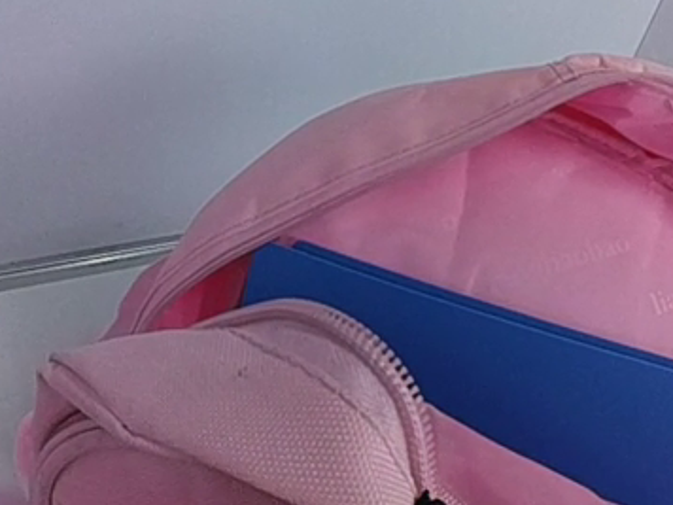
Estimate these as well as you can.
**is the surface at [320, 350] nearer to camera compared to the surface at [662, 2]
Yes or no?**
yes

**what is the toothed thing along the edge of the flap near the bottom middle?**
a zipper

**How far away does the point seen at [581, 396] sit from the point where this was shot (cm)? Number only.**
21.0

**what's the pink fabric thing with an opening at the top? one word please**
bag

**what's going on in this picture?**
an open pink bag with something flat and blue inside it is sitting against a pale grey and white background.

